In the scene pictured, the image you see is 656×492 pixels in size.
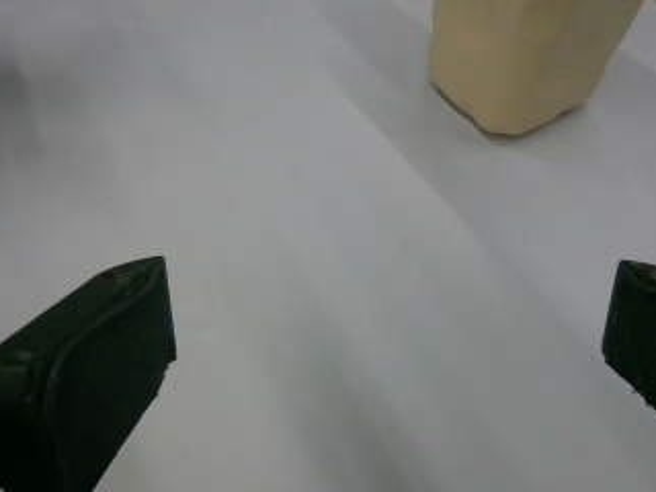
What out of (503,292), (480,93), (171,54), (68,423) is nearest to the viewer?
(68,423)

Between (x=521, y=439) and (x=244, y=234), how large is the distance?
0.517 feet

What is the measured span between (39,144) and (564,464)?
32.7 cm

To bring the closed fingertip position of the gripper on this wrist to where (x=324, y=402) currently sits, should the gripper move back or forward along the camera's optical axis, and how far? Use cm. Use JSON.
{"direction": "forward", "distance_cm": 7.4}

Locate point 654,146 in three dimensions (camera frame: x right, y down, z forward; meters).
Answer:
(0.185, -0.056, 0.241)

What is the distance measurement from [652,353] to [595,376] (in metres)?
0.125

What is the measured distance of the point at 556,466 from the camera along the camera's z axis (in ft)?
0.542

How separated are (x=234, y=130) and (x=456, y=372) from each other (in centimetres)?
18.9

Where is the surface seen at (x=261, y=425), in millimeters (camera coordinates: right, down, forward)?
(-27, 73, 183)

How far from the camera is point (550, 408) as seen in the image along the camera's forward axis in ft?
0.577

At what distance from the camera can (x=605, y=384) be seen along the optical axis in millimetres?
179

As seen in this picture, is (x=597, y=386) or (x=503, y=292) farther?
(x=503, y=292)

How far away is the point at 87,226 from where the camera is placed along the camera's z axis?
0.246 metres

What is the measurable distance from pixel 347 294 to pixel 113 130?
0.187 meters

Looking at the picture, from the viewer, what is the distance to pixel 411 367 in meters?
0.190

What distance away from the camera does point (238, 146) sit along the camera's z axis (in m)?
0.268

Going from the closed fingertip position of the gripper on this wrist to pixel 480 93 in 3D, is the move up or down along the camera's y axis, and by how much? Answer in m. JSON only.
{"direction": "up", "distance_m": 0.089}

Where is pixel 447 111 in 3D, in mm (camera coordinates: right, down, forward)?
(74, -82, 269)

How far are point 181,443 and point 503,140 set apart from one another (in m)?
0.225

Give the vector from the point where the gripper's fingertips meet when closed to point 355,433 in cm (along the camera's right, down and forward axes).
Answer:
(-0.3, 6.9, 6.6)

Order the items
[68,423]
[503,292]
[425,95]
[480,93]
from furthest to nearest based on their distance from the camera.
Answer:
[425,95] → [480,93] → [503,292] → [68,423]

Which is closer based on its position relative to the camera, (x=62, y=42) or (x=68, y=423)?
(x=68, y=423)

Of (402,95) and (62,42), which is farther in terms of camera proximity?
(62,42)

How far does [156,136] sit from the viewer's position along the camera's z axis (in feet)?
0.913

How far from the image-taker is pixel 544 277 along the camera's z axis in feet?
0.676

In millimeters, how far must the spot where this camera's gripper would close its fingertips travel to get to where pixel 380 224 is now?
120

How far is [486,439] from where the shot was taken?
0.172 m
